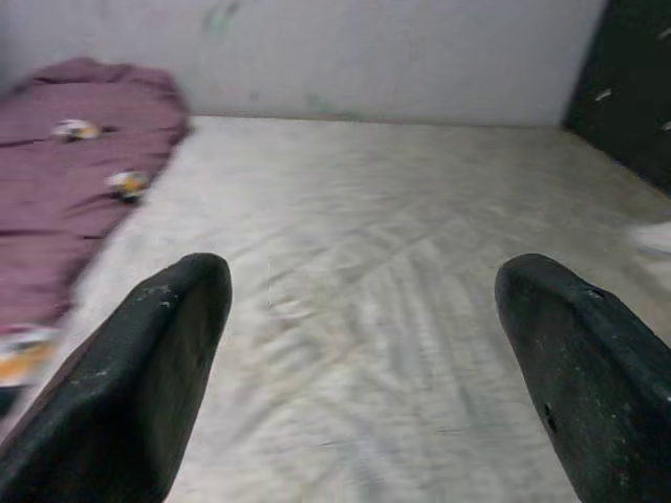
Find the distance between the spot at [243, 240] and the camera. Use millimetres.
Roughly 778 millimetres.
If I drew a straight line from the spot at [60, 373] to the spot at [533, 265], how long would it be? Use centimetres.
approx 9 centimetres
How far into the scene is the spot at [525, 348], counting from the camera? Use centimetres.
I'd say 9 centimetres.
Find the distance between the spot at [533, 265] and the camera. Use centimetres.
9 centimetres from the camera.
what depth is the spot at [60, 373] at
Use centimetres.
The spot at [60, 373] sits about 6 centimetres away.
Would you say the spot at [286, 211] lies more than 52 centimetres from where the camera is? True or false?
True
